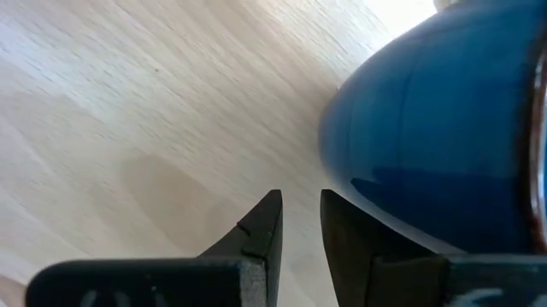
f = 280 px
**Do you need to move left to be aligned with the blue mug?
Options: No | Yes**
No

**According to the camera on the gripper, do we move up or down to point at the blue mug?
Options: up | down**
up

